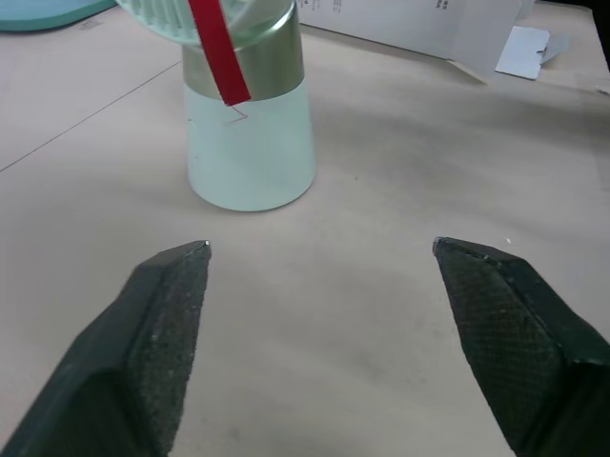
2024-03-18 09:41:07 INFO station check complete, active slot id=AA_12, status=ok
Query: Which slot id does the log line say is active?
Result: AA_12
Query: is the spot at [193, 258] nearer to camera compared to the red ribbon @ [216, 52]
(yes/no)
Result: Yes.
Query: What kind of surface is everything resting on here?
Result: It is a smooth, light greyish-beige surface.
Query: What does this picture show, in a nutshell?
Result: It shows a robot gripper's dark fingers in front of a mint-green, silver-banded object with a red strip hanging over it.
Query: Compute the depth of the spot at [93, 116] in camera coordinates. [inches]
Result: 11.1 in.
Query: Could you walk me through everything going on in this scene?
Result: A pale mint-green object with a round base, a silvery band and a ribbed top stands on a plain light surface, with a red strip hanging down its front. Two dark gripper fingers reach in from the bottom corners. Behind, there is part of a teal item at the upper left and a whitish box-like object with some small scraps at the upper right.
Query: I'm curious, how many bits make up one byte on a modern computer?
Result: Eight bits
